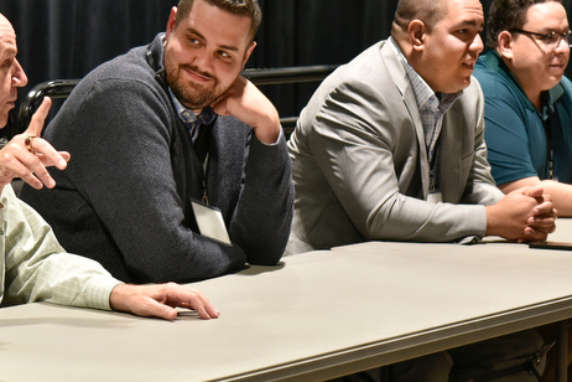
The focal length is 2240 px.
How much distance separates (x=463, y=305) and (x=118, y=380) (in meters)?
1.17

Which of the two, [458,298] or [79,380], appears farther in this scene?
[458,298]

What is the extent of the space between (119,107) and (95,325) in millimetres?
873

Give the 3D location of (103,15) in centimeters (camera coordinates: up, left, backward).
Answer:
(77, 81, -984)

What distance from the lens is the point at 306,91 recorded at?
1154 cm

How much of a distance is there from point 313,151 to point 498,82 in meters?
1.15

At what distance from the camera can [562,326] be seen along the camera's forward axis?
4468 millimetres

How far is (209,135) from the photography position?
4.84 metres

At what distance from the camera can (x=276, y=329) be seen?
362 centimetres

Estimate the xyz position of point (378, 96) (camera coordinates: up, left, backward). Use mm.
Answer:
(232, -226, -5478)

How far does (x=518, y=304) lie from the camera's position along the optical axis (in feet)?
13.4

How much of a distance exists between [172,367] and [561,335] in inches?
59.3

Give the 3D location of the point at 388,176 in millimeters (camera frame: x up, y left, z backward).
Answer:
(34, -244, -5342)

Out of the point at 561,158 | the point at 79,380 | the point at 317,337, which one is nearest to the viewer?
the point at 79,380

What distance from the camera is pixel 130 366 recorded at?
3.14 meters

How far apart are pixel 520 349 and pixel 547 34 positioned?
4.96 ft

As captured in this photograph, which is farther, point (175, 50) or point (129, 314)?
point (175, 50)

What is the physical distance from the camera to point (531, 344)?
5.42m

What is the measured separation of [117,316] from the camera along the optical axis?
12.4 feet

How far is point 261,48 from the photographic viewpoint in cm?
1135

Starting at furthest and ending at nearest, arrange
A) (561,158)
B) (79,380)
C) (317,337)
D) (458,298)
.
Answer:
(561,158)
(458,298)
(317,337)
(79,380)

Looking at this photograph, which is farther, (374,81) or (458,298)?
(374,81)

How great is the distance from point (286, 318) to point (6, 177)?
23.2 inches
